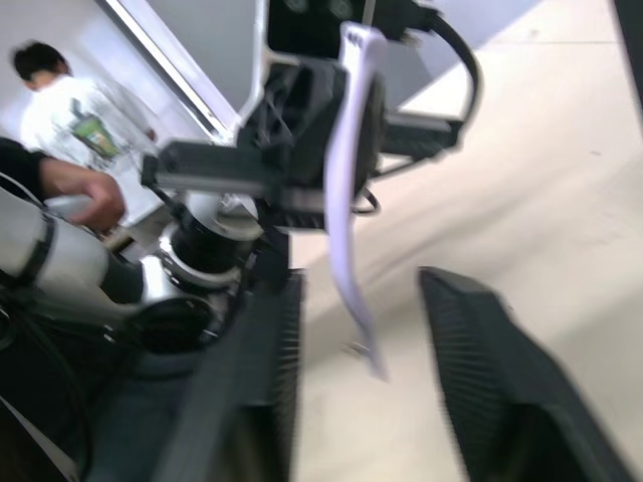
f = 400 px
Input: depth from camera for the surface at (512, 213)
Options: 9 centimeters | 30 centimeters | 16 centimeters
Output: 30 centimeters
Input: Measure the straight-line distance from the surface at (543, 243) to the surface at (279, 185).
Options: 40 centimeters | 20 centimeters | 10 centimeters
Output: 20 centimeters
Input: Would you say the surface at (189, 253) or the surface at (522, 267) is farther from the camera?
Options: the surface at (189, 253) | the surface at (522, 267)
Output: the surface at (189, 253)
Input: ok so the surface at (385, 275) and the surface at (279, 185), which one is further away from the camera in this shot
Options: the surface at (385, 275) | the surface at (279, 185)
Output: the surface at (385, 275)
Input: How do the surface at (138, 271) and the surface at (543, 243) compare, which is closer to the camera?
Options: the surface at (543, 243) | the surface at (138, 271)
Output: the surface at (543, 243)
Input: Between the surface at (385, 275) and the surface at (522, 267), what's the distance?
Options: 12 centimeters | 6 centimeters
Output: 12 centimeters
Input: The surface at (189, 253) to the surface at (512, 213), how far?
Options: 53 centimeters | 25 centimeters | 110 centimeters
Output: 25 centimeters
